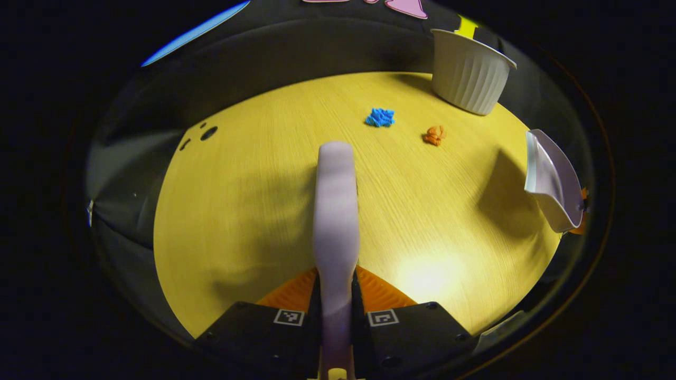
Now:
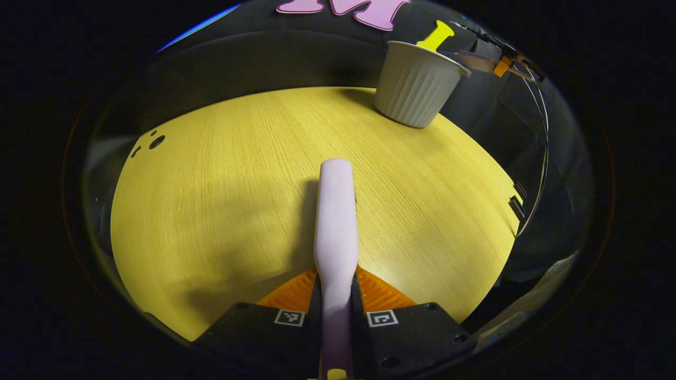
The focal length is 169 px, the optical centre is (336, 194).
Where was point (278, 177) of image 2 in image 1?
hidden
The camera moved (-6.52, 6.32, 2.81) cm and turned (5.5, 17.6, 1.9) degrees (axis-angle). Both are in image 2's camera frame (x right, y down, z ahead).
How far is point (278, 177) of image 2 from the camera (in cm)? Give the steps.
In image 1: hidden, so can't triangulate
Estimated depth ≈ 22.5 cm
